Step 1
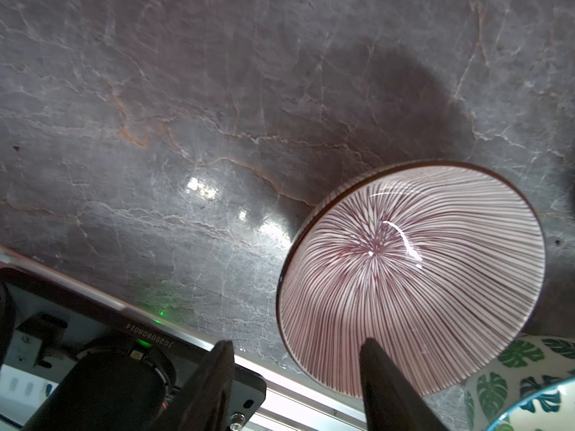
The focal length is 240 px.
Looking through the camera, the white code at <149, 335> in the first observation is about 17.2cm away.
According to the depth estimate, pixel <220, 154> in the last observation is 13.5cm from the camera.
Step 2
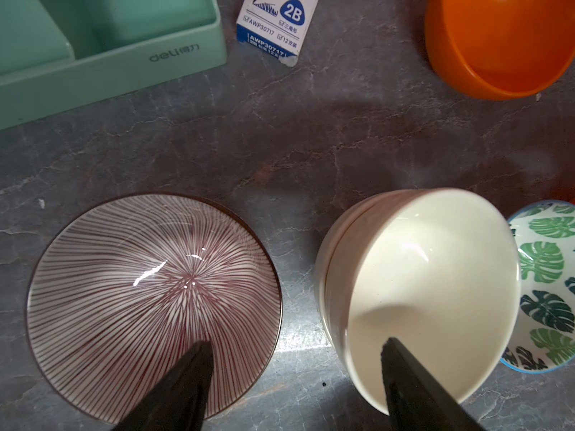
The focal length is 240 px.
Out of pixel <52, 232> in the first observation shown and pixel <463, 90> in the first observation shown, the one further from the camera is pixel <52, 232> in the first observation shown.
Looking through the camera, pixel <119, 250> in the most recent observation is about 13.8cm away.
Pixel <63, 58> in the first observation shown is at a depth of 11.9cm.
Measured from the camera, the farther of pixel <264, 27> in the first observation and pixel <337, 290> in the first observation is pixel <337, 290> in the first observation.
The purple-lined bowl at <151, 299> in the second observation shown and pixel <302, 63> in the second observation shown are 19.3cm apart.
